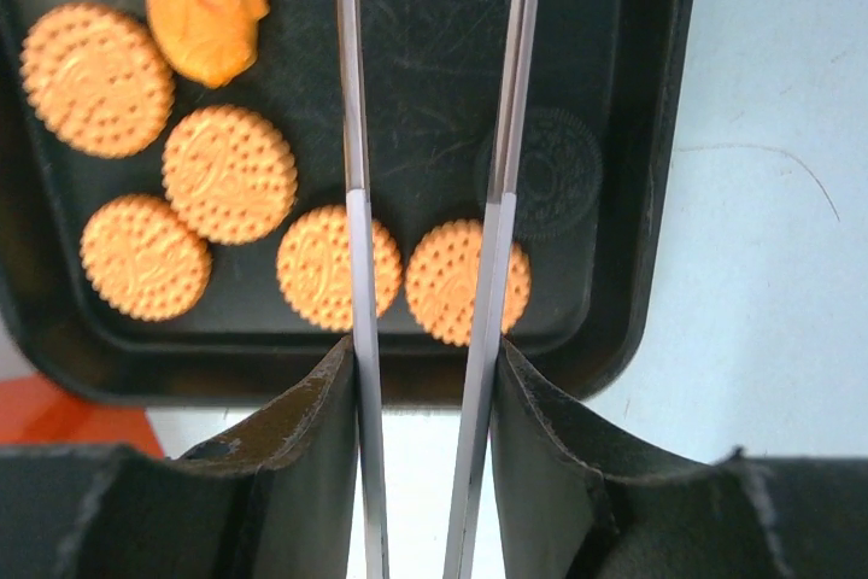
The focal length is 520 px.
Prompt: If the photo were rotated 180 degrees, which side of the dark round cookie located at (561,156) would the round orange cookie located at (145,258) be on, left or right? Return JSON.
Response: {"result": "right"}

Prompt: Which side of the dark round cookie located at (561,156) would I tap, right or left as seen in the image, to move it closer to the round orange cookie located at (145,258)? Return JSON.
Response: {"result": "right"}

